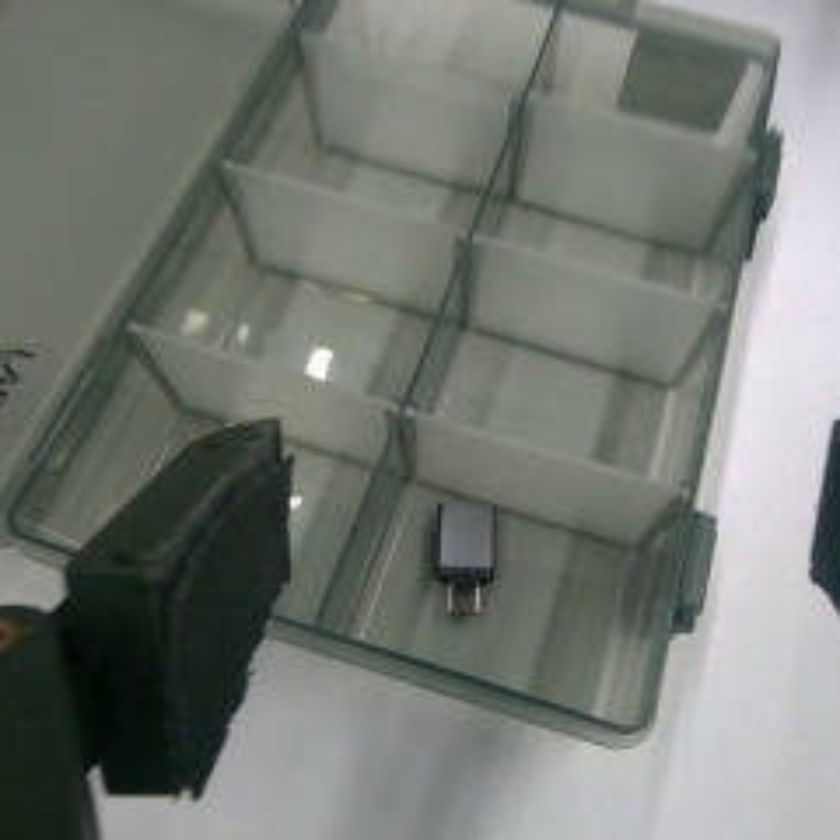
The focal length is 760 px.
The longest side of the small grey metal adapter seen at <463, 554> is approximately 3cm.
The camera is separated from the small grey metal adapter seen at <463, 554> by 18cm.
